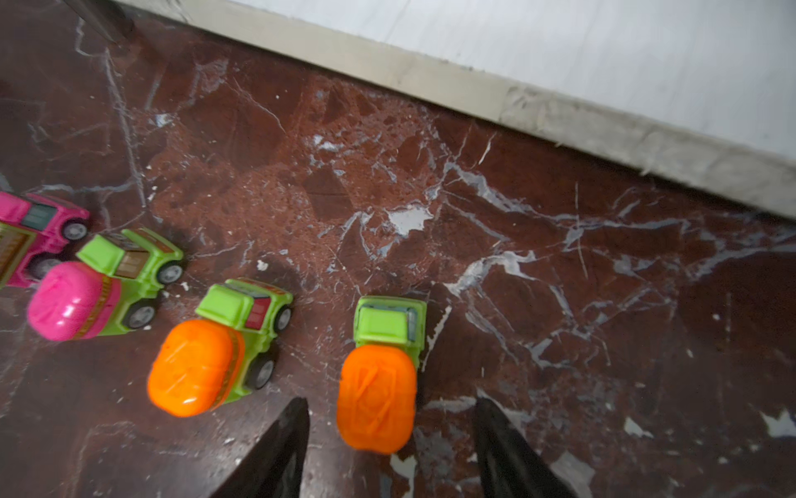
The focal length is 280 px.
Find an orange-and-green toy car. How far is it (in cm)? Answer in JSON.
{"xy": [217, 358], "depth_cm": 10.1}
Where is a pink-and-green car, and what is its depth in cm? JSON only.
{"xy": [95, 296], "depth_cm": 11.9}
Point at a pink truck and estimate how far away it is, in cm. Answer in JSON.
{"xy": [54, 225], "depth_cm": 15.0}
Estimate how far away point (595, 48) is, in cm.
7.9
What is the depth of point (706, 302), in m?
0.115
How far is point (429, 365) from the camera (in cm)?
12.1
